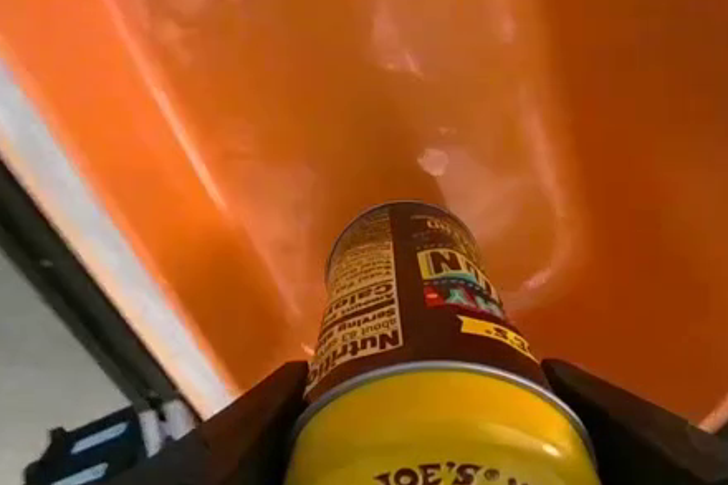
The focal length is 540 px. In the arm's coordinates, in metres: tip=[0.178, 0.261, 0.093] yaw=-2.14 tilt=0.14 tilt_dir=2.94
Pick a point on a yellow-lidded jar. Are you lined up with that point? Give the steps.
Yellow-lidded jar: at (419, 350)
Where the gripper would land: (430, 383)
Gap right in the picture ≈ -0.005 m
Gap up in the picture ≈ 0.023 m
Picture right, in the arm's axes = (cos(yaw), sin(yaw)) = (cos(-2.14), sin(-2.14)) = (-0.539, -0.842)
Picture up, in the arm's axes = (-sin(yaw), cos(yaw)) = (0.842, -0.539)
Move = gap right × picture right + gap up × picture up = -0.005 × (-0.539, -0.842) + 0.023 × (0.842, -0.539) = (0.022, -0.008) m
Target = tip + move = (0.178, 0.261) + (0.022, -0.008) = (0.200, 0.253) m
Distance to move = √(0.022² + (-0.008)²) = 0.023 m
Lined up (within 0.02 m)? 0.023 ≥ 0.02, so no
